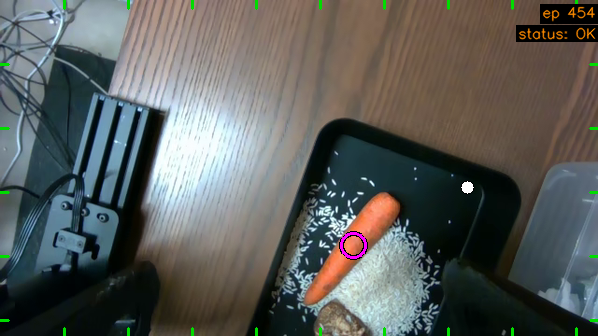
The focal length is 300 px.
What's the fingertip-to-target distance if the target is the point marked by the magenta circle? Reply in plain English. Looks like 198 mm.
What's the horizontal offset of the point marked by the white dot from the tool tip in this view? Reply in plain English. 165 mm to the right, more or less.
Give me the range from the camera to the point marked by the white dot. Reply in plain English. Somewhere near 298 mm.
